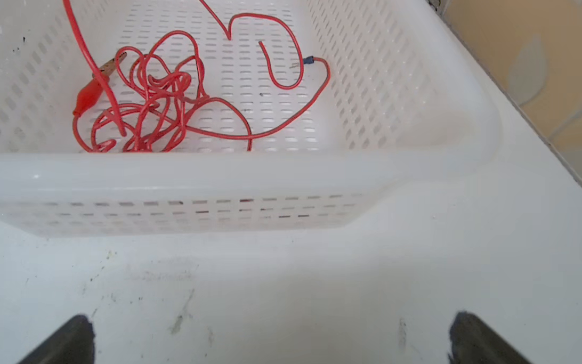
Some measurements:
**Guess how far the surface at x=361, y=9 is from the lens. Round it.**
About 25 centimeters.

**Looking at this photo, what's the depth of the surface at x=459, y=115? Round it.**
15 centimeters from the camera.

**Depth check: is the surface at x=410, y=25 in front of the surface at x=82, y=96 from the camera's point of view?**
Yes.

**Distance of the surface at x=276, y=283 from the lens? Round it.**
It's 21 centimeters away.

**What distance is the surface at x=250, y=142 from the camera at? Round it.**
The camera is 26 centimeters from the surface at x=250, y=142.

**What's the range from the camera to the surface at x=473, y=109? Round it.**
It's 15 centimeters away.

